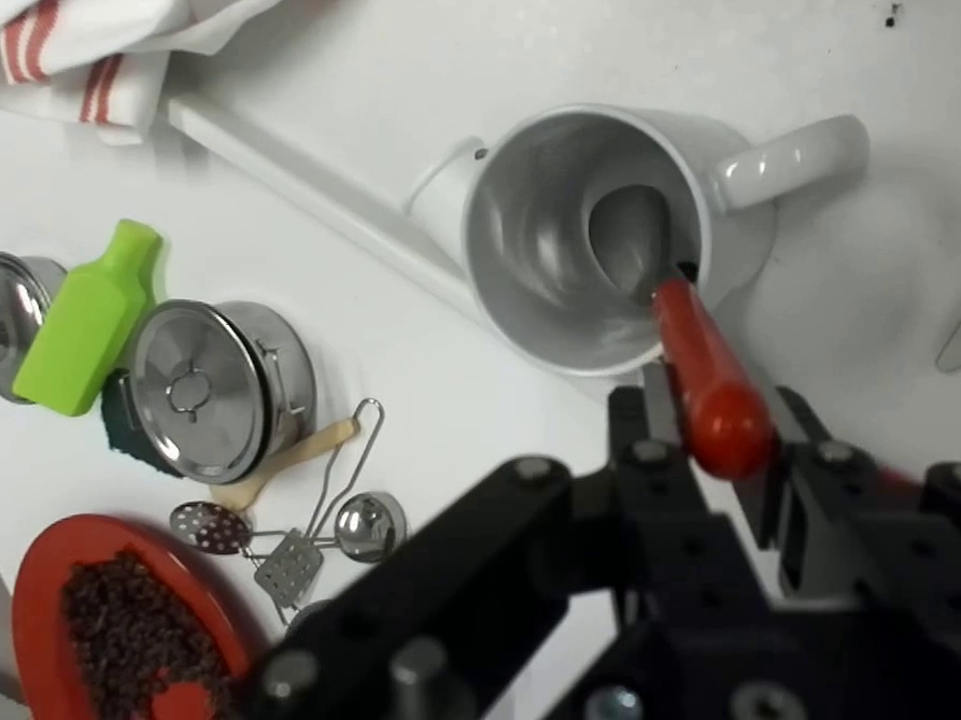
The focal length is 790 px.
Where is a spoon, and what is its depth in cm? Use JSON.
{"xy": [370, 522], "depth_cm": 42.3}
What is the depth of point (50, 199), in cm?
49.4
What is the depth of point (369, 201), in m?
0.380
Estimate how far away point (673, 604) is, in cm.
8.8
